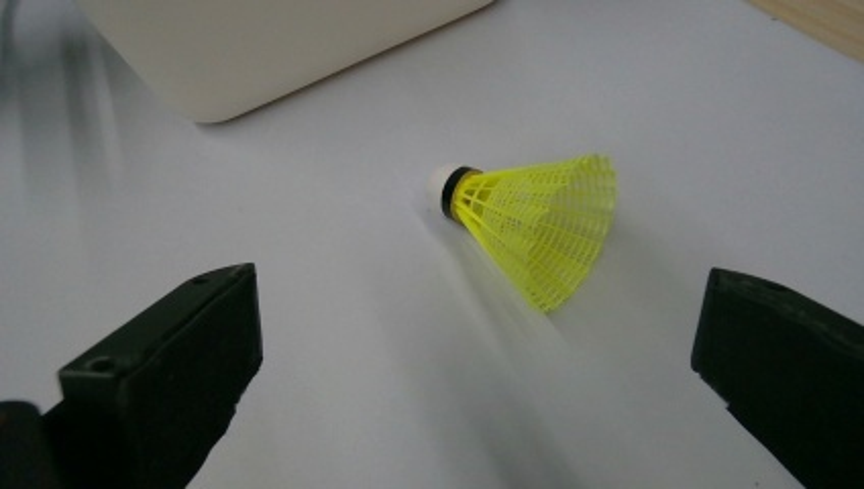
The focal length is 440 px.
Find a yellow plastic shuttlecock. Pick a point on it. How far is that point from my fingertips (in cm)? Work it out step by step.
Where the fingertips would meet: pixel (465, 278), depth ≈ 11.2 cm
Yellow plastic shuttlecock: pixel (534, 210), depth ≈ 15.6 cm
Ahead = object depth − fingertip depth = 15.6 − 11.2 = 4.4 cm
Right of the fingertips ≈ 2.8 cm
Down from the fingertips ≈ -2.1 cm
Straight-line distance = √(ahead² + right² + down²) = √(4.4² + 2.8² + (-2.1)²) = 5.6 cm
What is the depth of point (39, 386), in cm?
20.5
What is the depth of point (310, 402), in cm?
18.4
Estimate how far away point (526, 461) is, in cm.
16.2
